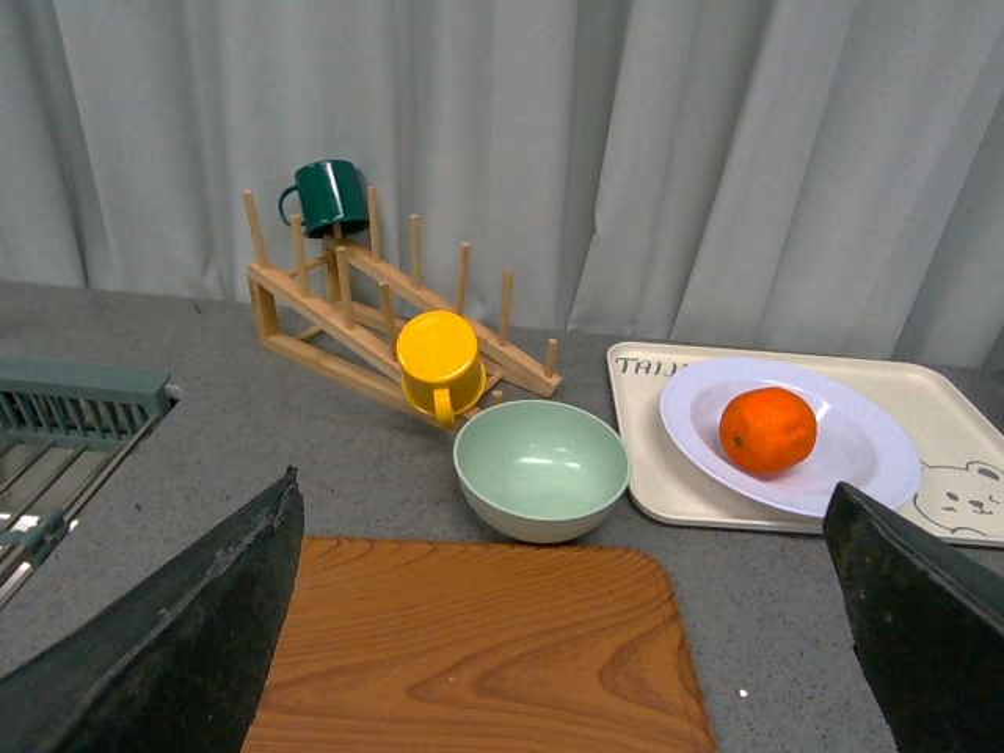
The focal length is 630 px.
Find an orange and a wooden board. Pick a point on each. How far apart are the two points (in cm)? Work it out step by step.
Orange: at (769, 427), depth ≈ 51.2 cm
Wooden board: at (419, 643), depth ≈ 39.1 cm
Offset in the image plane ≈ 30.0 cm
Depth offset = 51.2 - 39.1 = 12.1 cm
Total distance = √(offset in the image plane² + depth offset²) = √(30.0² + 12.1²) = 32.3 cm
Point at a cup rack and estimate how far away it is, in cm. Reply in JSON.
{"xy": [267, 278], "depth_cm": 63.3}
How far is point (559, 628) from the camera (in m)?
0.41
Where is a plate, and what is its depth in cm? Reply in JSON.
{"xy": [863, 447], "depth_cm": 58.9}
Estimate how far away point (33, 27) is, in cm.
64.8
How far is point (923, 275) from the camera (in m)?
0.70
